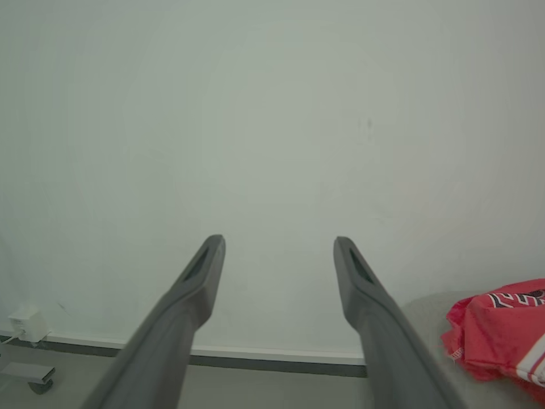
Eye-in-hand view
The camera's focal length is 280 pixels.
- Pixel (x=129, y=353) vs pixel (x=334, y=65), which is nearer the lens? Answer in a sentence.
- Of pixel (x=129, y=353) and pixel (x=334, y=65), the one in front from the camera's view is pixel (x=129, y=353).
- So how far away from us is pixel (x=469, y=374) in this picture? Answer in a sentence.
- In this image, the depth of pixel (x=469, y=374) is roughly 0.271 m.
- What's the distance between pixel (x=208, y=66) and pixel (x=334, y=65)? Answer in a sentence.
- Pixel (x=208, y=66) and pixel (x=334, y=65) sit about 0.224 m from each other.
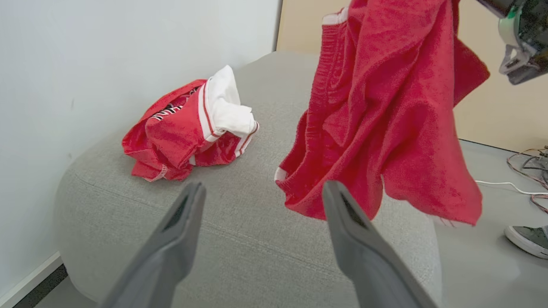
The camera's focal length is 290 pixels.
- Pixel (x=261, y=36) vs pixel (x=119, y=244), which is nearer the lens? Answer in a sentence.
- Of pixel (x=261, y=36) and pixel (x=119, y=244), the one in front from the camera's view is pixel (x=119, y=244).
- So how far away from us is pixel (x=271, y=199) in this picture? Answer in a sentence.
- In this image, the depth of pixel (x=271, y=199) is roughly 0.373 m.
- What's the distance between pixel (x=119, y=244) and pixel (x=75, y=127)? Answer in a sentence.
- Pixel (x=119, y=244) and pixel (x=75, y=127) sit about 0.296 m from each other.
